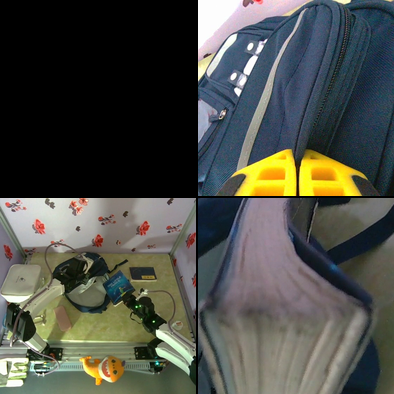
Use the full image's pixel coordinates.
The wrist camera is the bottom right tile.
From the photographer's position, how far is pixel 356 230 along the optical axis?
1.129ft

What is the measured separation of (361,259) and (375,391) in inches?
5.66

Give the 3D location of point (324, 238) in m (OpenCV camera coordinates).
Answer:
(0.039, -0.080, 0.393)

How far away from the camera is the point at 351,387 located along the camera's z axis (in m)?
0.249

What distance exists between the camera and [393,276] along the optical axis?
0.930ft

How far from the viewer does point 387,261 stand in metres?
0.294

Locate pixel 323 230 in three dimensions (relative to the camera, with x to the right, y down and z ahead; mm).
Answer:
(38, -92, 398)

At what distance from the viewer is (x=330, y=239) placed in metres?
0.382

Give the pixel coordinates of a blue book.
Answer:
(280, 308)

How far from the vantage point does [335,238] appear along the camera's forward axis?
0.372m

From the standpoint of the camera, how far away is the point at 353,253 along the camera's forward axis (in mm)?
324

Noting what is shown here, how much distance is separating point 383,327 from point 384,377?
47 mm

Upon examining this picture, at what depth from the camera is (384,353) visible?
26.8cm
